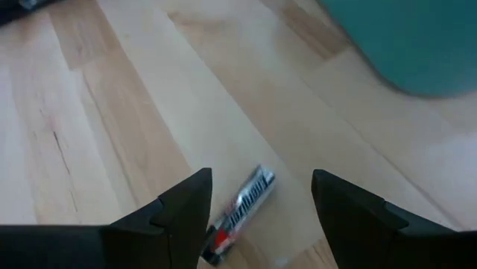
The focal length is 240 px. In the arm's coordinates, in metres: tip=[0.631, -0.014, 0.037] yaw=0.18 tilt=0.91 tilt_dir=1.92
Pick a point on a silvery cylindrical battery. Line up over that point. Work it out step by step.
Silvery cylindrical battery: at (240, 211)
Spot straight below the gripper: (263, 179)
Error right in the picture ≈ -0.011 m
Error up in the picture ≈ -0.014 m
Picture right, in the arm's axes = (cos(yaw), sin(yaw)) = (cos(0.18), sin(0.18)) = (0.984, 0.179)
Picture up, in the arm's axes = (-sin(yaw), cos(yaw)) = (-0.179, 0.984)
Move = error right × picture right + error up × picture up = -0.011 × (0.984, 0.179) + (-0.014) × (-0.179, 0.984) = (-0.008, -0.016) m
Target = tip + move = (0.631, -0.014) + (-0.008, -0.016) = (0.623, -0.030) m
Length of the move = √((-0.008)² + (-0.016)²) = 0.018 m
Already lined up (within 0.02 m)? 0.018 < 0.02, so yes
